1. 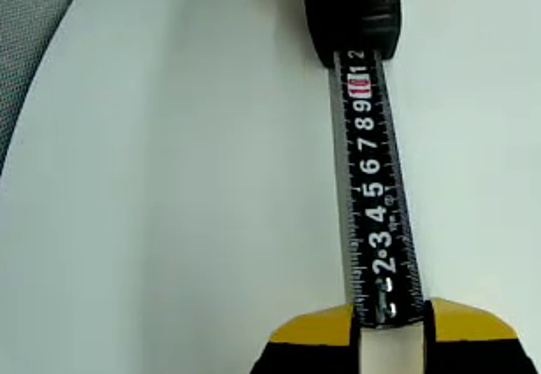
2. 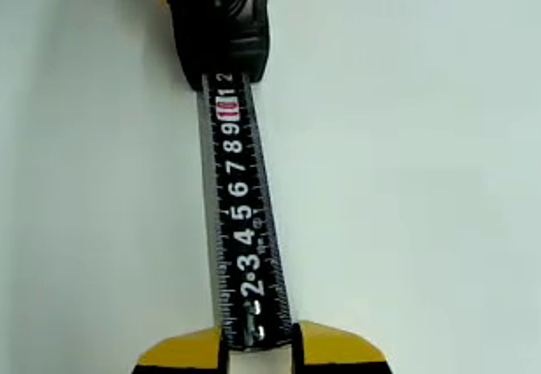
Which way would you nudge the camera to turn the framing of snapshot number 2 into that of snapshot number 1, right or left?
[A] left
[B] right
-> [A] left
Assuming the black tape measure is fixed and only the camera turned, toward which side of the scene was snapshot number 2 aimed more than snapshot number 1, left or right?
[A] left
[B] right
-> [B] right
